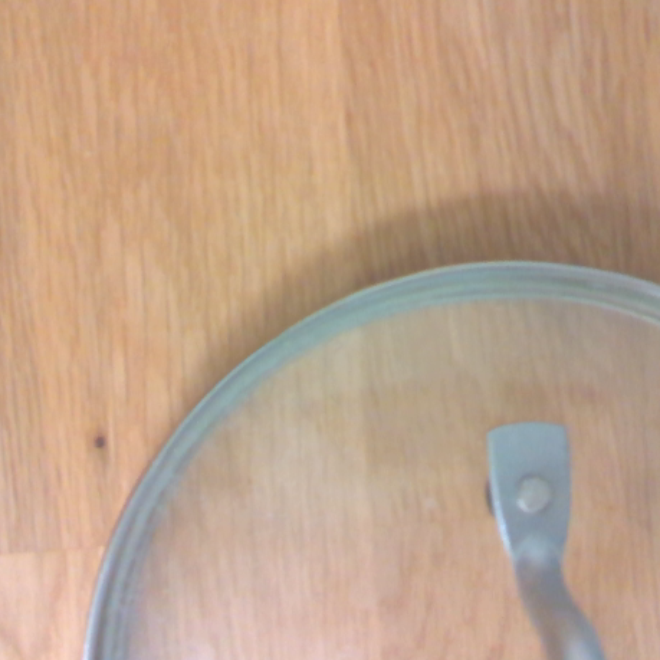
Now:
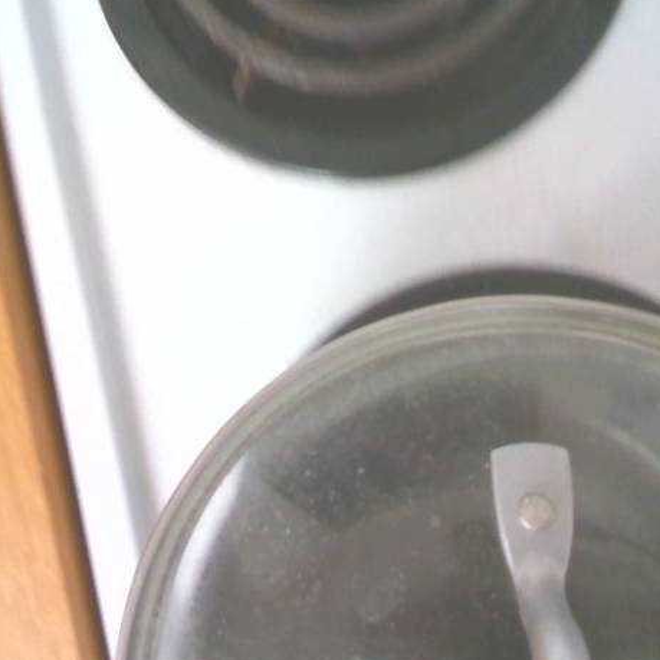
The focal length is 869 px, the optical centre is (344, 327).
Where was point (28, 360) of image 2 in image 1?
out of view
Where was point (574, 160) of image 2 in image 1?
out of view
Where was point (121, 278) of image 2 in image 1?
out of view
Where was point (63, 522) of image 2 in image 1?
out of view
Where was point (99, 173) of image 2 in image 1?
out of view
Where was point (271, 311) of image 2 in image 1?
out of view
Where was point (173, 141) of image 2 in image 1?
out of view
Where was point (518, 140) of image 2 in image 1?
out of view
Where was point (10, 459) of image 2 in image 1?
out of view
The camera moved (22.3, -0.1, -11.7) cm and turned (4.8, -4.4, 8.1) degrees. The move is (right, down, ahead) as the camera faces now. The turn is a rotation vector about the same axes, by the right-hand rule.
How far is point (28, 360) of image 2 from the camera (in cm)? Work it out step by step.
Match in image 1: out of view, so can't triangulate
Estimated depth: about 29.0 cm
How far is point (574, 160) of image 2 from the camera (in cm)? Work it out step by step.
Match in image 1: out of view, so can't triangulate
Estimated depth: about 28.4 cm
